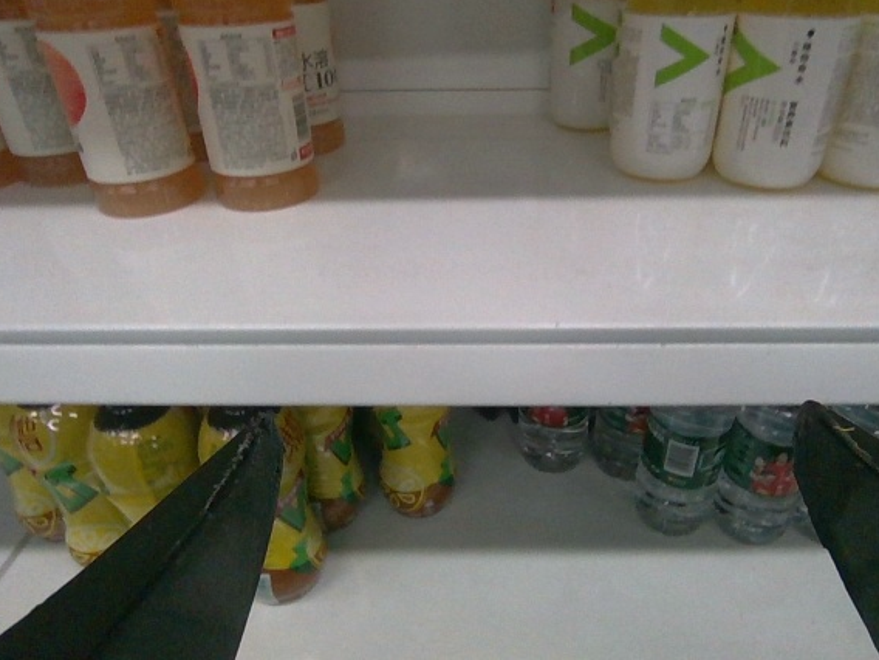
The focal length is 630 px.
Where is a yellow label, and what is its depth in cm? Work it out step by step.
Position in the image: (418, 462)
Edge pixels: (382, 451), (445, 446)
Span in the image = sqrt((445 - 382)^2 + (451 - 446)^2) = 63 px
Actual span: about 5.1 cm
Depth = focal length * actual span / span in the image = 630 * 5.1 / 63 = 51.0 cm
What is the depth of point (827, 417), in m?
0.09
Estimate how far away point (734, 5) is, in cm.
34.9
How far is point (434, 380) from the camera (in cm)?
27.6
